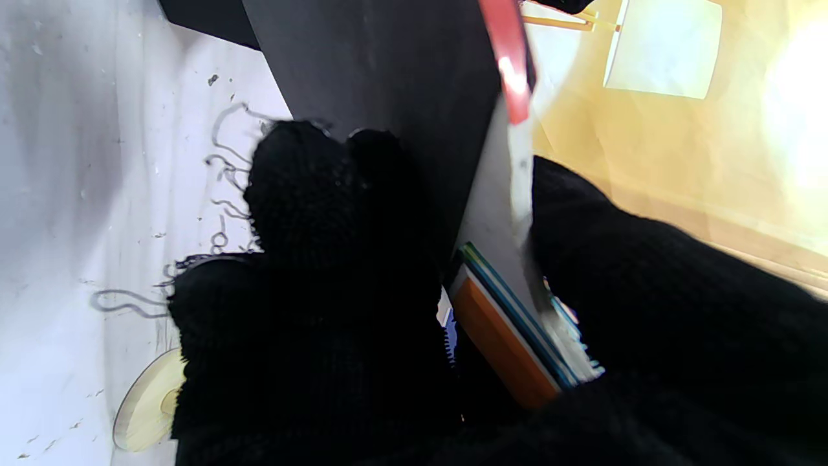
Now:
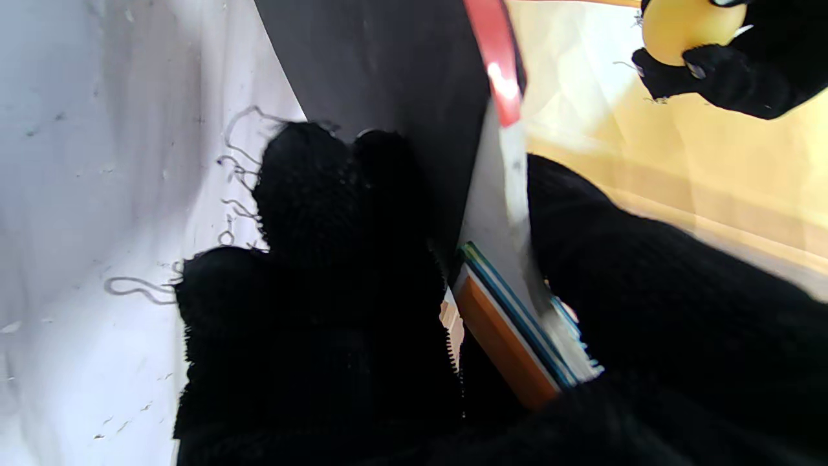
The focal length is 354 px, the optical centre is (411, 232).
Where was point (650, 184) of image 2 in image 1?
hidden
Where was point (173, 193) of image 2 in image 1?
[93, 212]
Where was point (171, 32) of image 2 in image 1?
[82, 61]
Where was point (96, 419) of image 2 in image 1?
[21, 438]
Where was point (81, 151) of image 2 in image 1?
out of view
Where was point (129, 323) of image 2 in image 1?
[52, 341]
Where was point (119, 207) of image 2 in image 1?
[34, 227]
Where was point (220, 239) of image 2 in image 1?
[149, 255]
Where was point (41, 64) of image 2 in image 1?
out of view
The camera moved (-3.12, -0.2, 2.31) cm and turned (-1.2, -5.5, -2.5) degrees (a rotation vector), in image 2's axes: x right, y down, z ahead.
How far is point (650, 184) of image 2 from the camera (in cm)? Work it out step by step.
Same point in image 1: hidden, so can't triangulate
Estimated depth: about 50.9 cm
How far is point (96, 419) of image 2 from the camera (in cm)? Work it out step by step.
Same point in image 1: (21, 438)
Lens distortion: too large to triangulate
Estimated depth: about 20.6 cm
